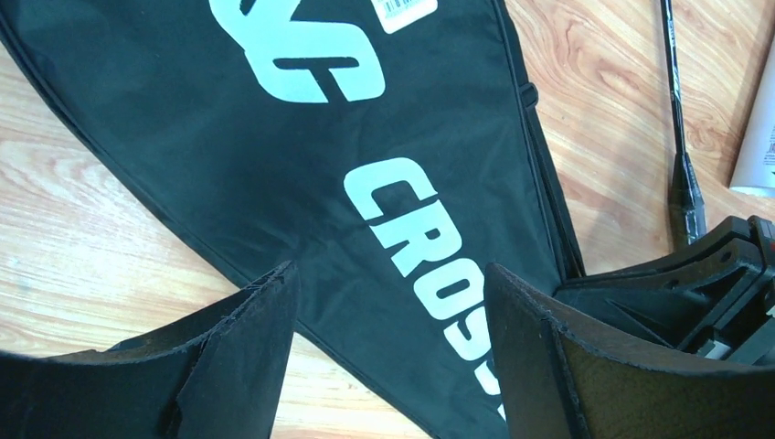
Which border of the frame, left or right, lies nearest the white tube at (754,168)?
right
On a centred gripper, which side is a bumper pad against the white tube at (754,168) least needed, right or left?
left
